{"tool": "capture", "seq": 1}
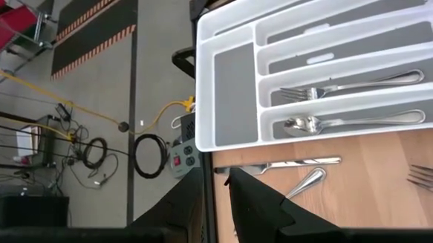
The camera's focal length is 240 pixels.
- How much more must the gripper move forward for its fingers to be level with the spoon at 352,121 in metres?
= 0.255
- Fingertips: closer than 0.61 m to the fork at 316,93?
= yes
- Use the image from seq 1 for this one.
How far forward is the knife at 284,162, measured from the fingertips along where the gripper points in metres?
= 0.273
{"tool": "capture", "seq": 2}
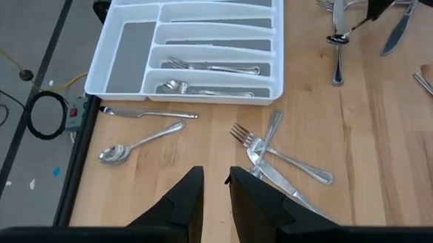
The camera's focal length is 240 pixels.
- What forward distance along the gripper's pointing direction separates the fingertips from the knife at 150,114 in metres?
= 0.385
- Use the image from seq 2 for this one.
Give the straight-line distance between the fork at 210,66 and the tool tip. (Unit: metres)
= 0.427
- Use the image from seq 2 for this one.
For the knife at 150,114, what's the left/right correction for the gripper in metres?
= 0.109 to the left
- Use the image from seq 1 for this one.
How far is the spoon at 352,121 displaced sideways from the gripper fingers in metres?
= 0.226 to the right
